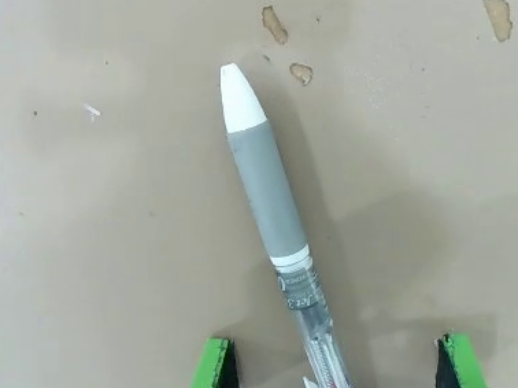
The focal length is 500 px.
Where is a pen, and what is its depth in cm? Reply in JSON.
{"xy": [250, 135], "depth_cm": 11.8}
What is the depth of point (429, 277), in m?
0.144
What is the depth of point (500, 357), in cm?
15.6
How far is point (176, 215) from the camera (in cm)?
13.4
